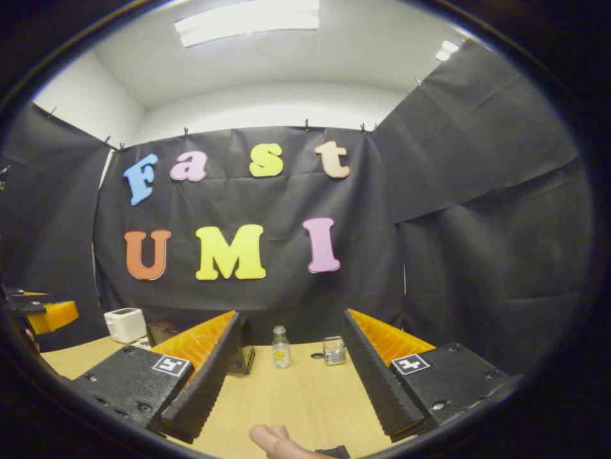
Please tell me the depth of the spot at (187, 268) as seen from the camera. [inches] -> 35.2
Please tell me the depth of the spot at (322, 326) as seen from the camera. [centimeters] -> 89.2
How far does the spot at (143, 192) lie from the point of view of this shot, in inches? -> 36.9
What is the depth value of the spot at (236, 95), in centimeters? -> 167.8
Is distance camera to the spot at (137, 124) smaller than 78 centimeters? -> nope
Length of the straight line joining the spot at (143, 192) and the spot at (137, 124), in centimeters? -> 160.7
